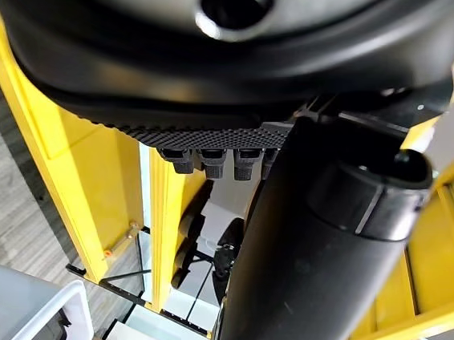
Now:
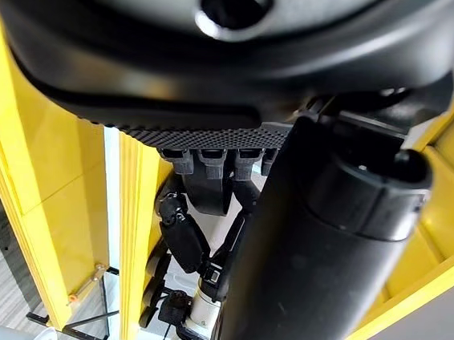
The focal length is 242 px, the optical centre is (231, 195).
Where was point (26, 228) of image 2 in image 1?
[56, 176]
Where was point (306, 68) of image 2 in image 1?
on the gripper
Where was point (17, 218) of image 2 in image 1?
[44, 163]
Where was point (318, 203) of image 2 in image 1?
on the gripper
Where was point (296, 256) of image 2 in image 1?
on the gripper
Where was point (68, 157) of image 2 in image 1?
hidden
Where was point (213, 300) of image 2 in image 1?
hidden
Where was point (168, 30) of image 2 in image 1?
on the gripper
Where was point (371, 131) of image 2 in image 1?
on the gripper
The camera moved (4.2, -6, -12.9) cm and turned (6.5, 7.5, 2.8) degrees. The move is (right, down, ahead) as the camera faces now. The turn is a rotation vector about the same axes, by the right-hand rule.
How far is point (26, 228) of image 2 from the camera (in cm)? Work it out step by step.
Match in image 1: (56, 176)
Lens distortion: small
Corrected for the turn = (56, 176) rotated by (-6.5, -7.5, -2.8) degrees = (2, 213)
Shift in x = 2 - 26 = -24 px
Pixels from centre = 2 - 231 = -229 px
Depth = (focal length × move right - pixels from centre × move ahead) / shift = (242 × 4.2 - (-229) × (-12.9)) / (-24) = (1016.4 - 2954.1) / (-24) = -1937.7 / (-24) = 80.7 cm
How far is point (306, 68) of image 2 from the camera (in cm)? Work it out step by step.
Match in image 1: it moves with the camera, so can't triangulate
Estimated depth ≈ 4.7 cm
